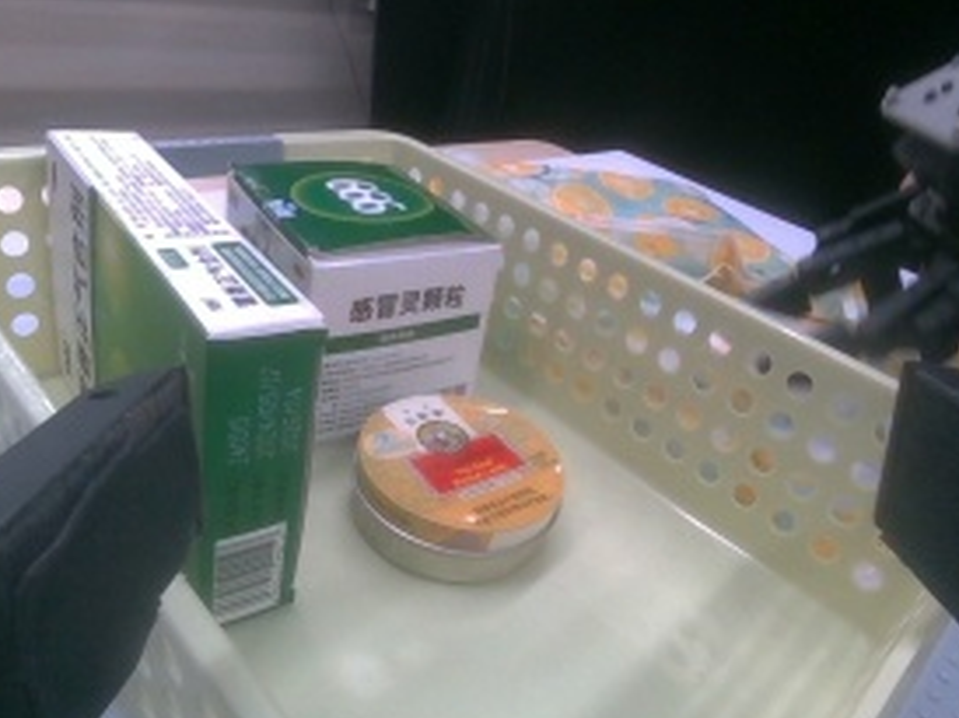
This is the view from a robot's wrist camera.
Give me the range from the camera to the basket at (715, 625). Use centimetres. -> 24.3 centimetres
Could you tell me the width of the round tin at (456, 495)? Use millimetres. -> 66 millimetres
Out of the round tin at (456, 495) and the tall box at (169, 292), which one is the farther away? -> the round tin
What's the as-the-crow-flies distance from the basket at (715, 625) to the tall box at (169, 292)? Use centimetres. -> 19.3 centimetres
